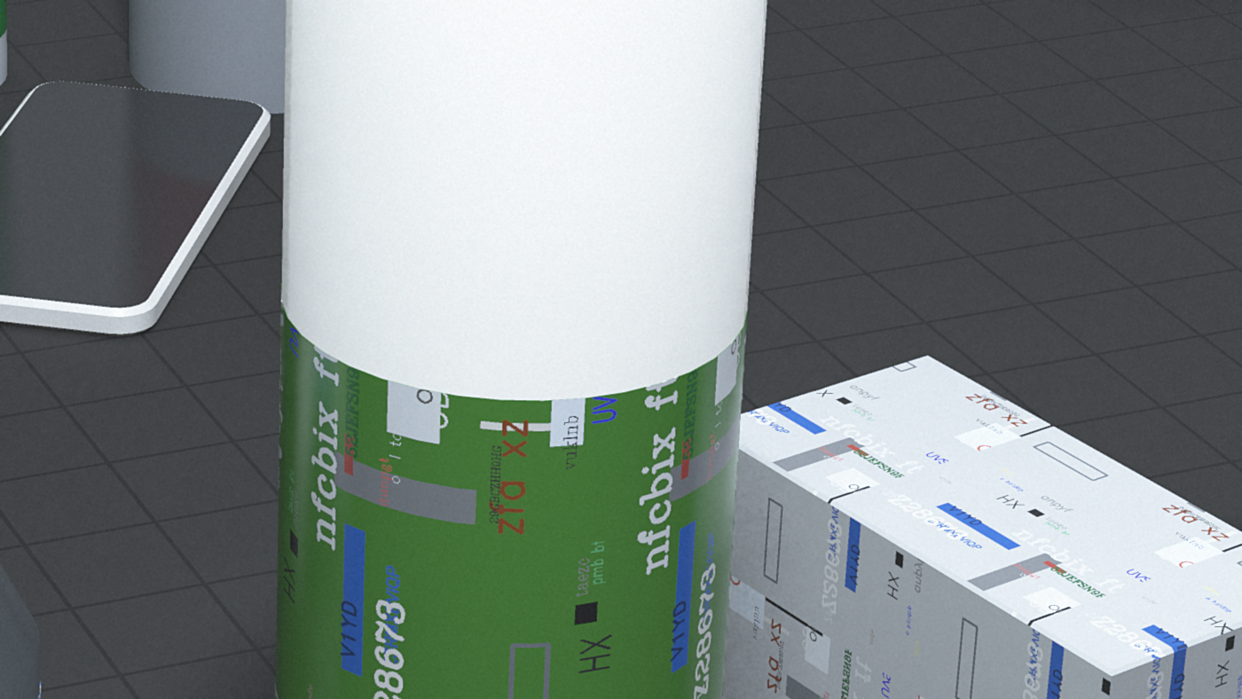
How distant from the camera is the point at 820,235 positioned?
126.5 centimetres

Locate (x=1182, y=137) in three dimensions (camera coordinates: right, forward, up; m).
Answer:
(0.166, 1.340, 0.063)

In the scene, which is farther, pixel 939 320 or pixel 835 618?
pixel 939 320

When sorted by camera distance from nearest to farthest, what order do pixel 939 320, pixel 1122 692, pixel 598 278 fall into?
pixel 598 278, pixel 1122 692, pixel 939 320

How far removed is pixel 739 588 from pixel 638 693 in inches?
5.79

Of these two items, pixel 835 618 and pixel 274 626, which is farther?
pixel 274 626

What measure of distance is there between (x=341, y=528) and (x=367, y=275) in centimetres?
5.4

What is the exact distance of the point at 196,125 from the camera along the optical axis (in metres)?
1.294

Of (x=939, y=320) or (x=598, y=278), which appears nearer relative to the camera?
(x=598, y=278)

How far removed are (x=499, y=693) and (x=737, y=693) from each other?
17.2 centimetres

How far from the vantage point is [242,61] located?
51.85 inches

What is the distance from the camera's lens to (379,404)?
825 millimetres

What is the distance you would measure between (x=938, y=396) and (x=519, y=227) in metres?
0.230

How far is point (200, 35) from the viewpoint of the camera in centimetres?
131.6

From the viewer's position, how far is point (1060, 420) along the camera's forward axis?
1.167 metres

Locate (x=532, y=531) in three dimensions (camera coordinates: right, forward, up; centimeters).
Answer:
(-1.6, 82.9, -3.3)

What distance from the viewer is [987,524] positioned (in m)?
0.957

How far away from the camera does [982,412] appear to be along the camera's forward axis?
3.297 ft

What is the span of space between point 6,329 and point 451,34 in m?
0.423

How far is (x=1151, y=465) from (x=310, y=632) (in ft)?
1.140

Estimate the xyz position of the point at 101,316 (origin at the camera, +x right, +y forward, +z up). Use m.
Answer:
(-0.136, 1.183, 0.009)

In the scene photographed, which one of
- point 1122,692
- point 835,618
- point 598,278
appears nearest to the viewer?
point 598,278

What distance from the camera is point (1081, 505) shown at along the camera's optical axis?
96.7 centimetres
